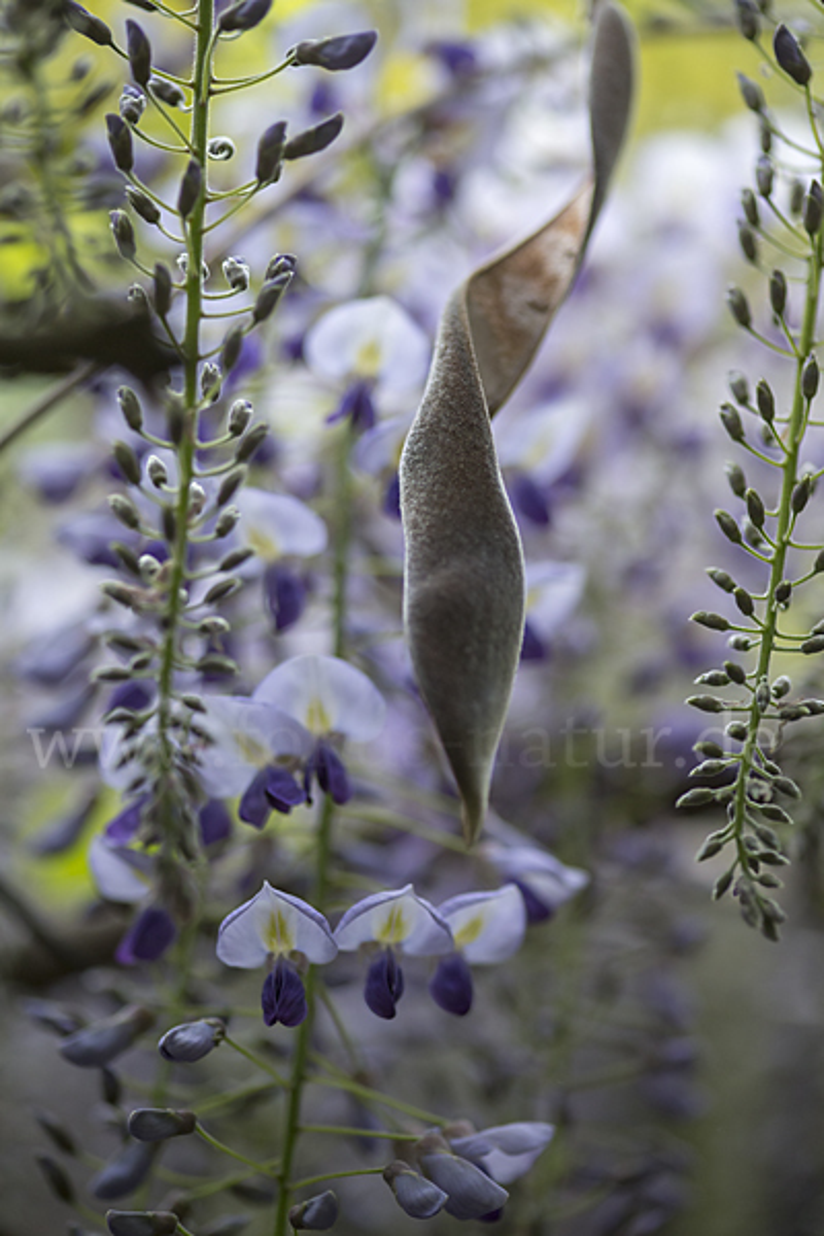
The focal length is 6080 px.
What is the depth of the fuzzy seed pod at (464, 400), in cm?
102.7
